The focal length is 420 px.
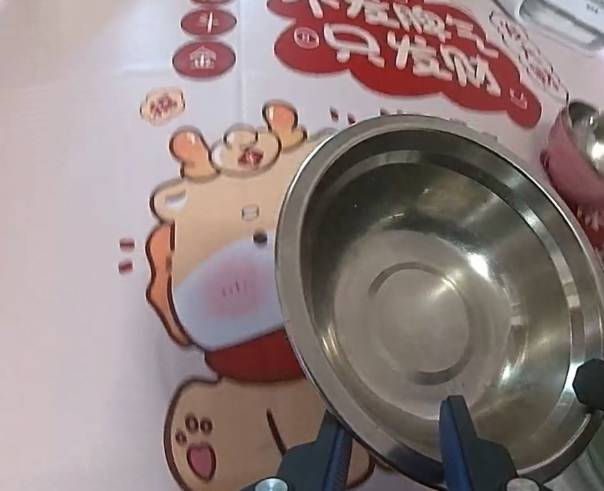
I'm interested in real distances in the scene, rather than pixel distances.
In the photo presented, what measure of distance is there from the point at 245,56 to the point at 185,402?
0.290 m

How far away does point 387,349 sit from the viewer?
0.163m

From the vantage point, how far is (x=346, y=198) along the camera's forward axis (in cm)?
16.2

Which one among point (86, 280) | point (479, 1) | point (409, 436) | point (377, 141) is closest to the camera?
point (409, 436)

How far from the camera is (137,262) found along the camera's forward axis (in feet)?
0.766

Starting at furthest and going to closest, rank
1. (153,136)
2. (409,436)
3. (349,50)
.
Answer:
1. (349,50)
2. (153,136)
3. (409,436)

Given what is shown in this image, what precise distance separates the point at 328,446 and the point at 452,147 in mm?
137

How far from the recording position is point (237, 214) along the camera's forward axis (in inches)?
10.32

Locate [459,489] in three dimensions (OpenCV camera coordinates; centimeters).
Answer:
(3.2, 5.1, 7.2)

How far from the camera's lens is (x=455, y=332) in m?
0.175

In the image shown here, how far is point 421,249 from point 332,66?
0.249 meters

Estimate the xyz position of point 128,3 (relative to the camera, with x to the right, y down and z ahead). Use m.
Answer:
(-0.203, -0.268, 0.370)

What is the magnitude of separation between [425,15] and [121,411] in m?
0.548

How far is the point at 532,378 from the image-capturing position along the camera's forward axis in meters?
0.157

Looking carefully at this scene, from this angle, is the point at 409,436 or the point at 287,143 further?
the point at 287,143

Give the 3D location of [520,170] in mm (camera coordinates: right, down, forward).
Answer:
(100, -39, 174)

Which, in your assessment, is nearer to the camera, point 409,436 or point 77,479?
point 409,436

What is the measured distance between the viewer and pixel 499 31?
52.7 centimetres

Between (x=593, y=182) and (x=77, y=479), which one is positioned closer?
(x=77, y=479)

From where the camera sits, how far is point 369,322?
16.6cm

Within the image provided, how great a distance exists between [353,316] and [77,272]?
6.61 inches

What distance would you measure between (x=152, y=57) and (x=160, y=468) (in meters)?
0.318

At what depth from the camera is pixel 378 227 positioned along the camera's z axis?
0.178m
